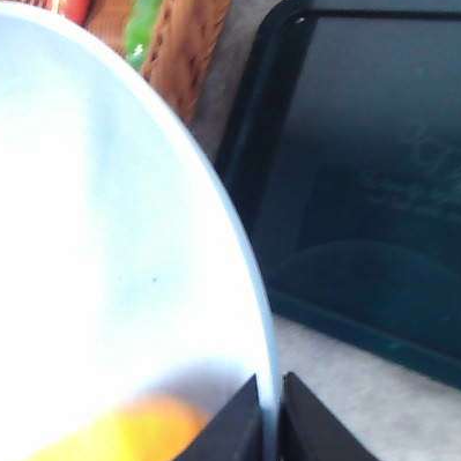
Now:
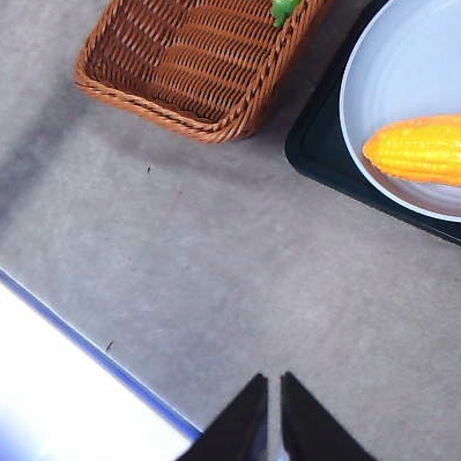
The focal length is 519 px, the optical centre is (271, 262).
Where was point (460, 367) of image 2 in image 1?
out of view
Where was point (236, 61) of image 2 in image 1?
hidden
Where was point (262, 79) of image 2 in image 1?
hidden
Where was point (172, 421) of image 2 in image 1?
out of view
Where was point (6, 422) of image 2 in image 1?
out of view
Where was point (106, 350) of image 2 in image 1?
out of view
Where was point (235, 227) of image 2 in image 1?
hidden
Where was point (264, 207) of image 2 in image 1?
hidden
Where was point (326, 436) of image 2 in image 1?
on the gripper
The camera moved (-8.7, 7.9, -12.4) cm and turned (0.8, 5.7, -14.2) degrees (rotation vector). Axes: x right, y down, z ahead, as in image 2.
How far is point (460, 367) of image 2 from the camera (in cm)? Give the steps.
Same point in image 1: out of view, so can't triangulate
Depth ≈ 31.8 cm
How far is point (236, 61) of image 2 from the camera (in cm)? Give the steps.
Same point in image 1: hidden, so can't triangulate
Depth ≈ 45.1 cm
